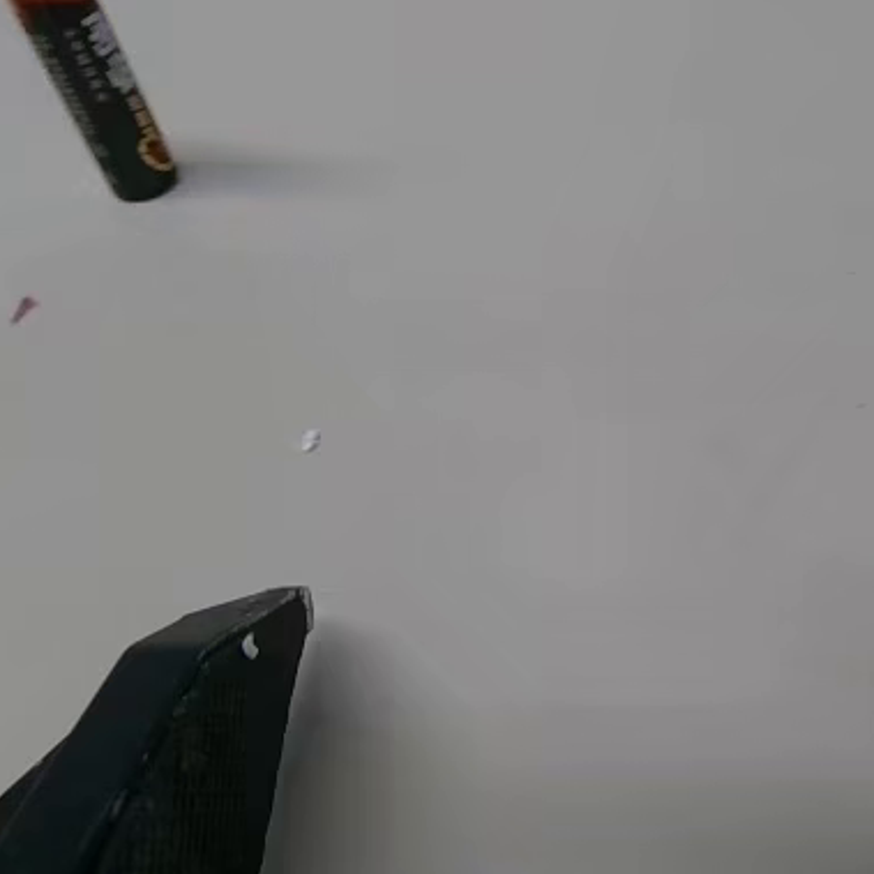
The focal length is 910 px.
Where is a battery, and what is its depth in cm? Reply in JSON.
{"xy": [68, 28], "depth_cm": 15.9}
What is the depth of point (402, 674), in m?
0.113
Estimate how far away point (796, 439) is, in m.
0.131
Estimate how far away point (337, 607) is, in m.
0.120
